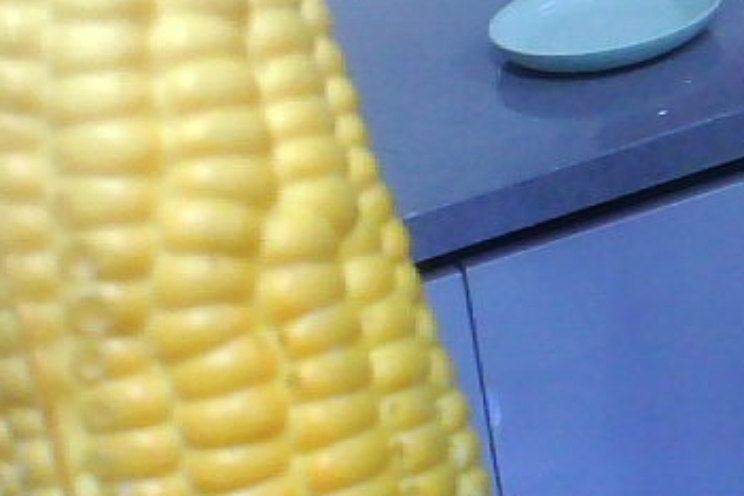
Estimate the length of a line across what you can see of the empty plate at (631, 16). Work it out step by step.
Actual span ~ 20.4 cm
Endpoints: (488, 37), (721, 4)
Apparent span = sqrt((721 - 488)**2 + (37 - 4)**2) = 235 px
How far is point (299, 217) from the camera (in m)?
0.084
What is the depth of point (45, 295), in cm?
8.1
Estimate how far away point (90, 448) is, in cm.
8.2
